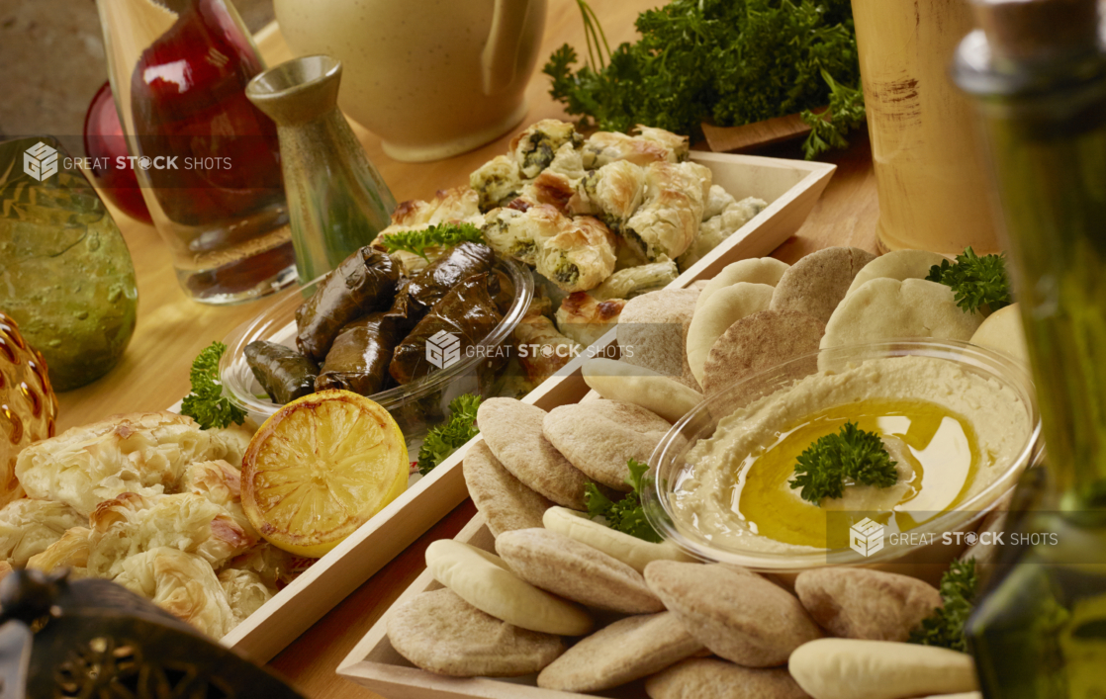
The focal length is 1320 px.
Along its longest axis, how long is the clear glass bowl of hummus located at column 812, row 399? No need to be exact.
=> ~0.13m
Estimate the real-world distance between the narrow wooden serving tray located at column 558, row 391 and the glass bowl of stuffed grape leaves located at column 385, row 335. No need to be exact.
=> ~0.11m
Looking at this photo, what's the depth of the glass bowl of stuffed grape leaves located at column 385, row 335? No need to be exact.
=> ~0.63m
how long is the glass bowl of stuffed grape leaves located at column 385, row 335 actually, not in the image
No need to be exact.
=> ~0.15m
